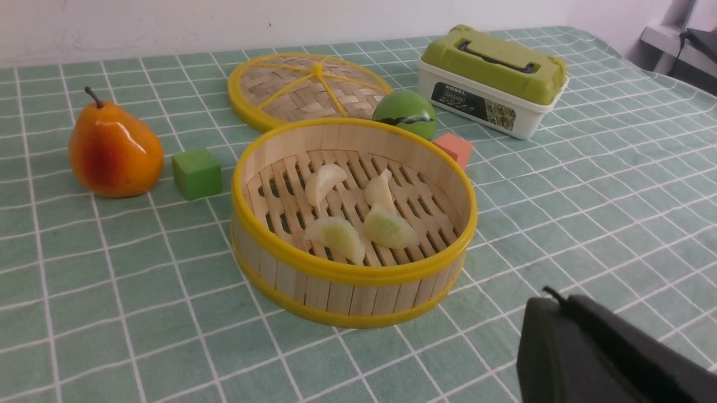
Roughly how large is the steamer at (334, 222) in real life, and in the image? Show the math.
True span ≈ 20.9 cm
Edge pixels: (231, 221), (476, 225)
Span in pixels = √((476 − 231)² + (225 − 221)²) = 245 px
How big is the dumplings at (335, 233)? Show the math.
True span ≈ 5.1 cm
Edge pixels: (313, 222), (365, 250)
Span in pixels = √((365 − 313)² + (250 − 222)²) = 59 px
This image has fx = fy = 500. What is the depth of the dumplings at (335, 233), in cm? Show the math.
Distance from the camera = focal length × true span / span in pixels = 500 × 5.1 / 59 = 43.2 cm
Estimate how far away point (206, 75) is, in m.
0.72
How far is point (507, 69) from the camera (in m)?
0.64
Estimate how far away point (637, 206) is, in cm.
64.7
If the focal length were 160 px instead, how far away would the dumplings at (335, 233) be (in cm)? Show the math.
Distance from the camera = focal length × true span / span in pixels = 160 × 5.1 / 59 = 13.8 cm
